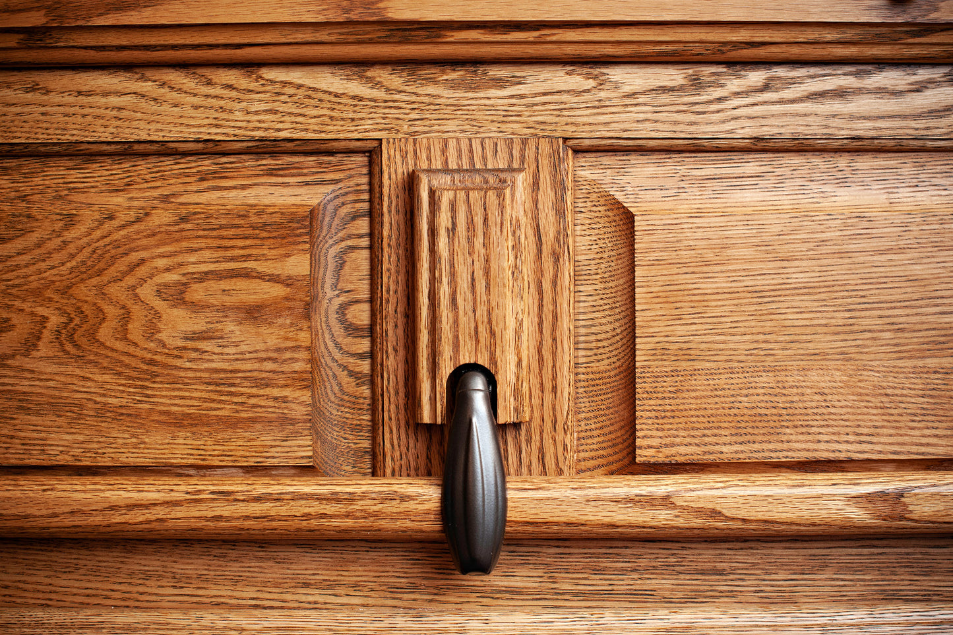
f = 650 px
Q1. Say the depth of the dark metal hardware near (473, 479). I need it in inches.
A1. 6.4 inches

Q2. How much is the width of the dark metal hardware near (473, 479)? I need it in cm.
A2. 1.5 centimeters

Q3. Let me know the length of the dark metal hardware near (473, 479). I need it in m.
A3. 0.051 meters

